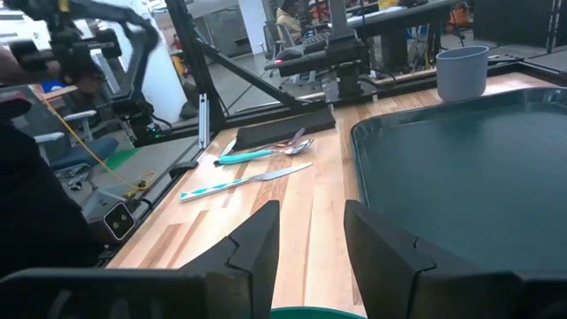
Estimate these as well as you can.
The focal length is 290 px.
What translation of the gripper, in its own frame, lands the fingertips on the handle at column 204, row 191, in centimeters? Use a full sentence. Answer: In the end effector's own frame, reaching the handle at column 204, row 191 takes a move of 14.4 centimeters to the left, 16.2 centimeters down and 33.8 centimeters forward.
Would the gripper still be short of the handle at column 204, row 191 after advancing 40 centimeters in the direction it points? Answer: no
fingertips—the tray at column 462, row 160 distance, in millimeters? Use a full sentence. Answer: Measured from the fingertips, the tray at column 462, row 160 is 361 millimeters away.
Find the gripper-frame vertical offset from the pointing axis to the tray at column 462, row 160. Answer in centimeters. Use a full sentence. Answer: In the gripper's own frame, the vertical correction needed to align with the tray at column 462, row 160 is 8.0 centimeters down.
